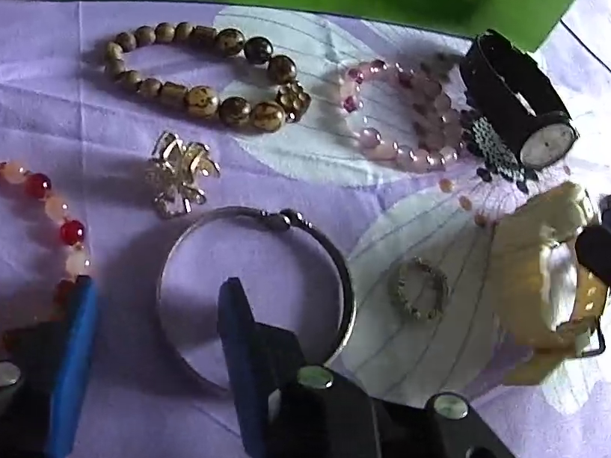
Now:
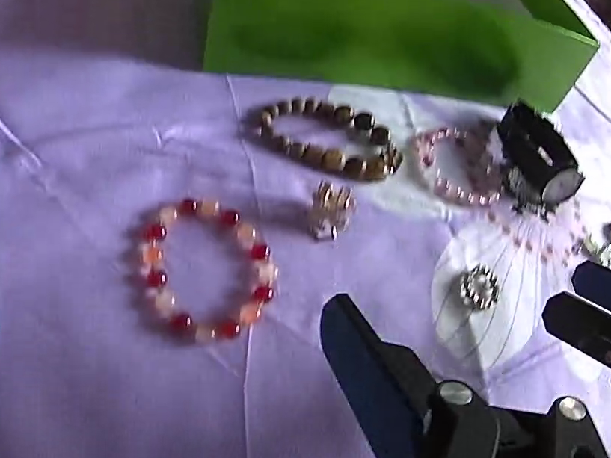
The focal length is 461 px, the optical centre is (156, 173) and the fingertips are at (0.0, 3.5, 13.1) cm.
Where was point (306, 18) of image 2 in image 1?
out of view
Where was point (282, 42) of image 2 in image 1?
out of view
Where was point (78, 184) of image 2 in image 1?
out of view
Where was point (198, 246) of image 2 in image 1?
out of view
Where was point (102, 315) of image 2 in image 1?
out of view
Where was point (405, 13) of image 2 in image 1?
out of view
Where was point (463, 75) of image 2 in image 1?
out of view
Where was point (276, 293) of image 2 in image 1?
[89, 291]
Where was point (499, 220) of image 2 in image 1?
[456, 189]
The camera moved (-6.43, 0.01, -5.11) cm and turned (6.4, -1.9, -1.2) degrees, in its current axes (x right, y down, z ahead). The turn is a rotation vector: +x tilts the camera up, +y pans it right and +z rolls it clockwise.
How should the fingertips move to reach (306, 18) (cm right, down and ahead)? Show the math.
Same point in image 1: out of view, so can't triangulate
Depth by eye ~ 21.2 cm
Right of the camera ~ 7.5 cm
Down from the camera ~ -7.7 cm
Offset = (right, down, depth) - fingertips = (7.5, -7.7, 21.2) - (0.0, 3.5, 13.1) = (7.5, -11.2, 8.1) cm
If I closed now, would that point be between the fingertips? no
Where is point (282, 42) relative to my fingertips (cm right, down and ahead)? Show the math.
Same point in image 1: out of view, so can't triangulate
Depth by eye ~ 22.6 cm
Right of the camera ~ 6.5 cm
Down from the camera ~ -6.8 cm
Offset = (right, down, depth) - fingertips = (6.5, -6.8, 22.6) - (0.0, 3.5, 13.1) = (6.5, -10.3, 9.5) cm
If I closed now, would that point be between the fingertips? no
